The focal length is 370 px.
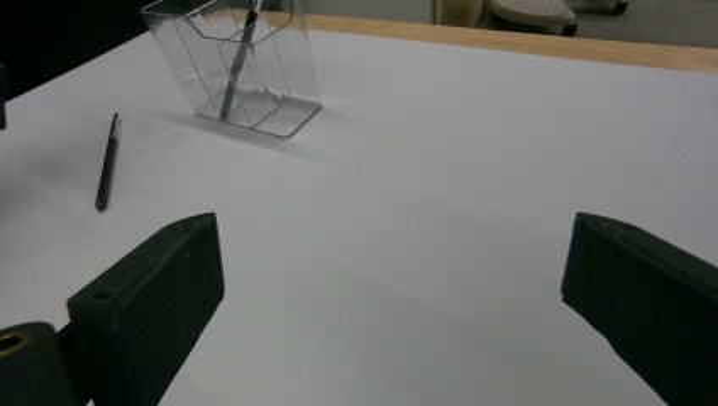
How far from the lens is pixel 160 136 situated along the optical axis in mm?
352

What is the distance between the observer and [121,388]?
0.061m

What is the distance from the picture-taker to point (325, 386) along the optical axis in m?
0.176

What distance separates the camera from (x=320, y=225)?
247mm

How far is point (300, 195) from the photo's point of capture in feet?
0.887

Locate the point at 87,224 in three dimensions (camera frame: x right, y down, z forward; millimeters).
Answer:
(-207, 16, 279)

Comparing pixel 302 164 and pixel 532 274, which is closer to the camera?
pixel 532 274

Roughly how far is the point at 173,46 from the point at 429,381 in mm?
316

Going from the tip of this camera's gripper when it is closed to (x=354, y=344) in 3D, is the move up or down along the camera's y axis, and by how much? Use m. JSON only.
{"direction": "down", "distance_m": 0.066}

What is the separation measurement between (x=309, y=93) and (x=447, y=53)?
168mm

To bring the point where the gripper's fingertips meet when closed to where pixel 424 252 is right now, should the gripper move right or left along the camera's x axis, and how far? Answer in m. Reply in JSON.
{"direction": "right", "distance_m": 0.031}

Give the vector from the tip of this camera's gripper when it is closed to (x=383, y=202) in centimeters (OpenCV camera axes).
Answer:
(0.9, -0.7, 14.3)

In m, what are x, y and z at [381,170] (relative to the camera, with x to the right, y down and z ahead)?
(0.018, -0.025, 0.278)

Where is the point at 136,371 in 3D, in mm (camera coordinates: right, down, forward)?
(-38, 29, 62)

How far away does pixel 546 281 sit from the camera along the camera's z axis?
0.198 meters

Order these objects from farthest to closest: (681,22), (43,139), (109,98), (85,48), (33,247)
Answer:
(681,22) > (85,48) > (109,98) > (43,139) > (33,247)

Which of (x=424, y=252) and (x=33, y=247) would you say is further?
(x=33, y=247)

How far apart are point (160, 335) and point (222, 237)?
0.192 metres

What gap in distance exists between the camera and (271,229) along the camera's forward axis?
251 mm

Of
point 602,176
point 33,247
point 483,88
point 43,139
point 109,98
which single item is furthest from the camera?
point 109,98

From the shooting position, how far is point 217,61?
0.957ft

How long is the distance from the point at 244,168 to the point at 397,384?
20.5 centimetres

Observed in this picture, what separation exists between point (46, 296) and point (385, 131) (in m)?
0.265

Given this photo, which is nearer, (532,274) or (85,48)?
(532,274)

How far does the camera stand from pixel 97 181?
315mm

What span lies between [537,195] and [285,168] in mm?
185

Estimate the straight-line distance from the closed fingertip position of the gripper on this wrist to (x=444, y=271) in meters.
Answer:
0.112
